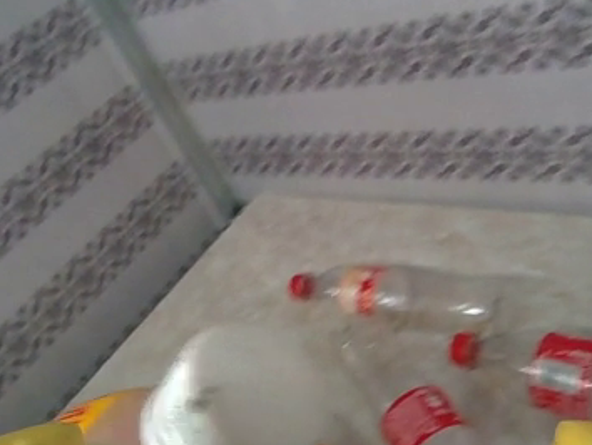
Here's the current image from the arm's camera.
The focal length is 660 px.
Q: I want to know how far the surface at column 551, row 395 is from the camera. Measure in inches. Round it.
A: 19 in
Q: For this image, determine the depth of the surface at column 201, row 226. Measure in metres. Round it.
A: 1.04 m
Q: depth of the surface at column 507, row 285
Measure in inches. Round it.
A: 26 in
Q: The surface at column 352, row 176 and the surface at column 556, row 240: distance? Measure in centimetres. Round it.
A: 29 cm
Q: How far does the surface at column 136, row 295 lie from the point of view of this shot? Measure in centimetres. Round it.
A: 96 cm
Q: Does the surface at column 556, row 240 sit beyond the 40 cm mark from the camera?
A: yes
